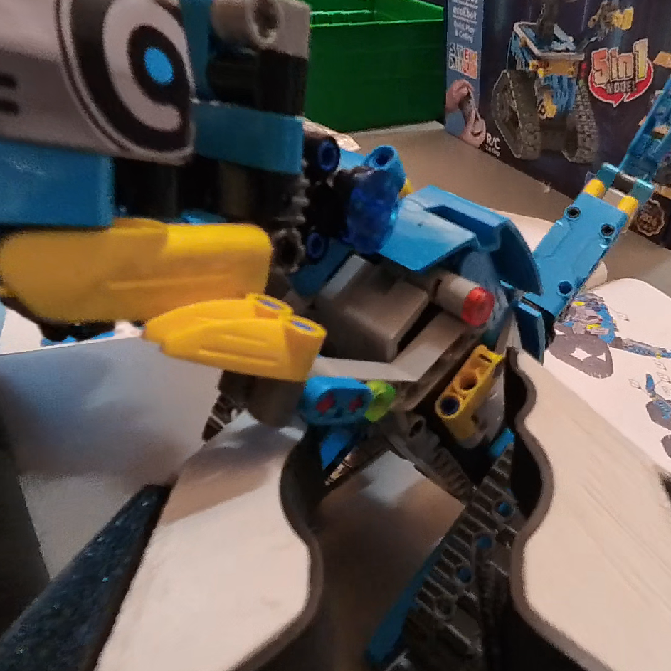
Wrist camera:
* **less depth (the track at pixel <474, 568> vs pixel <615, 560>):** pixel <615, 560>
* **dist the kit box at pixel <608, 28> to the model at pixel <408, 235> (cm):** 42.6
* **larger camera distance the green bin at pixel <378, 57> or the kit box at pixel <608, 28>:** green bin
* **which nearer pixel <445, 513> vs the model at pixel <408, 235>:** model at pixel <408, 235>
